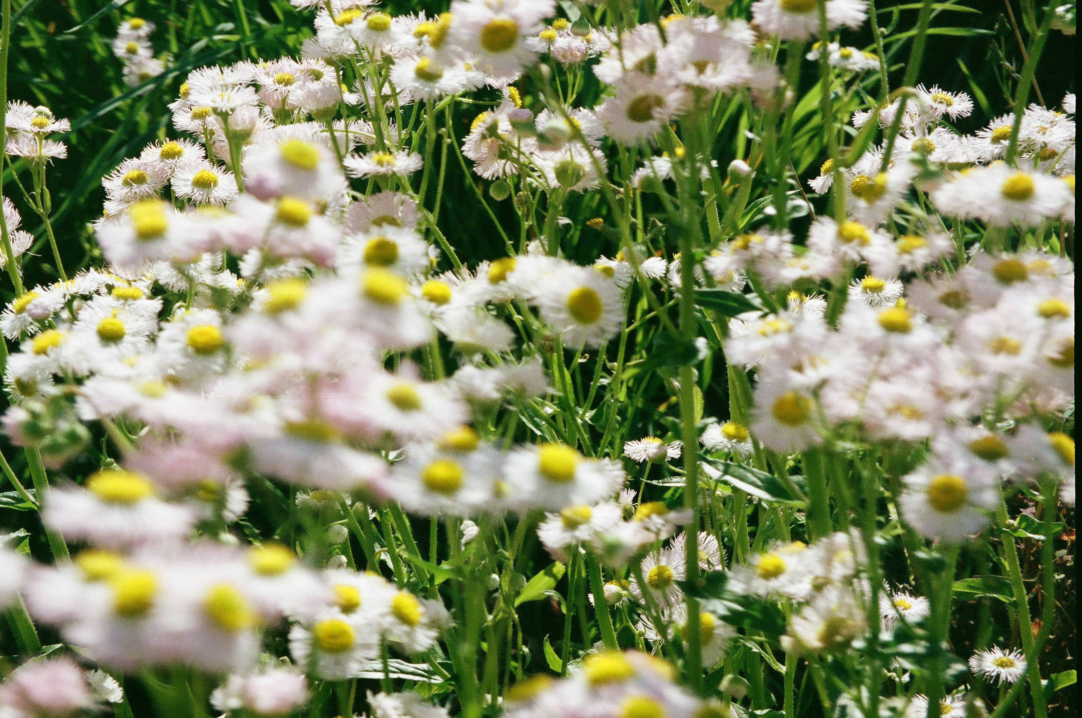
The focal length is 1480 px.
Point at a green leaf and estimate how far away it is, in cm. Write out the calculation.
Position in the image: (753, 481)
Endpoints: (702, 465), (803, 500)
Apparent size = √((803 − 702)² + (500 − 465)²) = 107 px
Real size ≈ 2.0 cm
Distance from the camera = focal length × real size / apparent size = 1480 × 2.0 / 107 = 27.7 cm
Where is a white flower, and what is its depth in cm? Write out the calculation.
Position in the image: (1002, 196)
Endpoints: (932, 195), (1069, 196)
Apparent size = √((1069 − 932)² + (196 − 195)²) = 137 px
Real size ≈ 2.4 cm
Distance from the camera = focal length × real size / apparent size = 1480 × 2.4 / 137 = 25.9 cm
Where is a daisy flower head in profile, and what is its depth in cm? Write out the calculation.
Position in the image: (949, 497)
Endpoints: (901, 514), (998, 479)
Apparent size = √((998 − 901)² + (514 − 479)²) = 103 px
Real size ≈ 1.6 cm
Distance from the camera = focal length × real size / apparent size = 1480 × 1.6 / 103 = 23.0 cm
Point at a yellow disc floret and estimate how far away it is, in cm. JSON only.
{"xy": [119, 486], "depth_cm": 20.8}
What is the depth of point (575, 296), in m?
0.251
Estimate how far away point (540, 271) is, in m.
0.259
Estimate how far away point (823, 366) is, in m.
0.235
